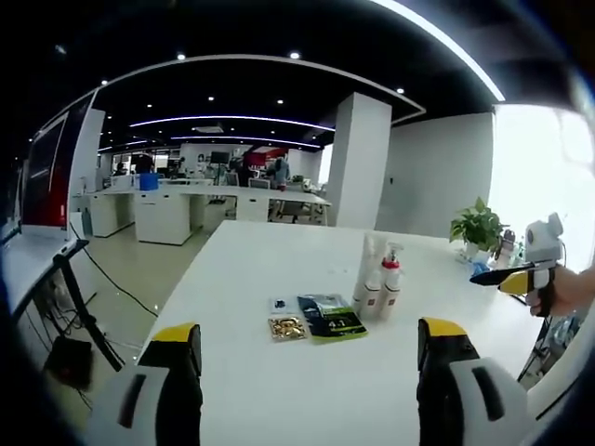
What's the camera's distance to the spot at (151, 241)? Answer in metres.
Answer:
2.10 metres
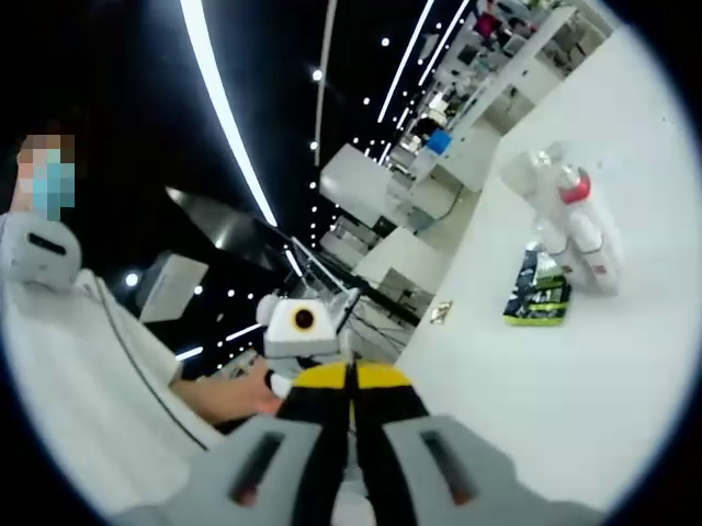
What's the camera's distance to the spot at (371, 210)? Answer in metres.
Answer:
4.56 metres
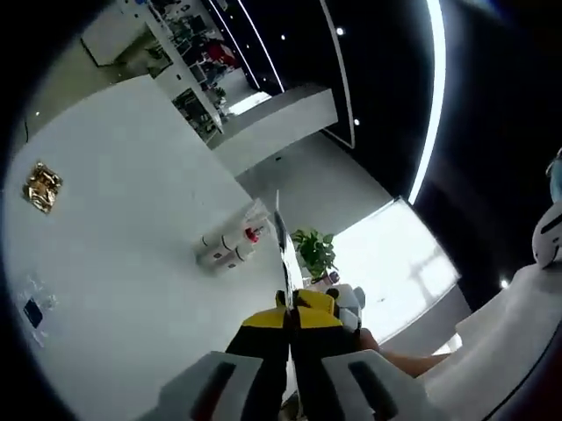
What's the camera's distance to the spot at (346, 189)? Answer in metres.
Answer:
3.21 metres
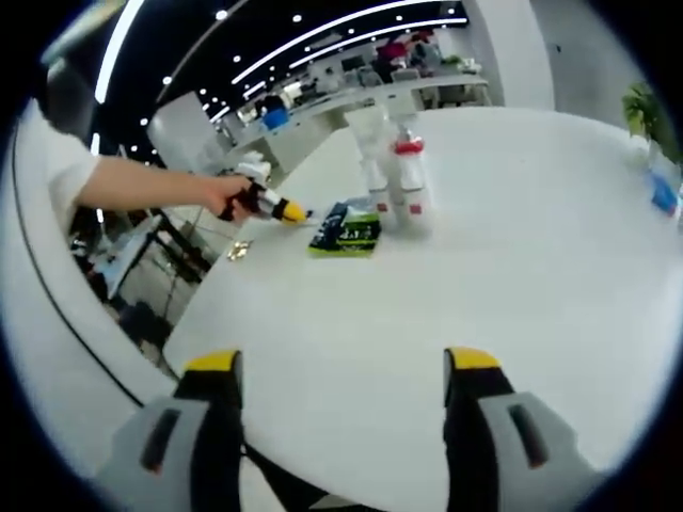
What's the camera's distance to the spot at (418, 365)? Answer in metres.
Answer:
0.19 metres
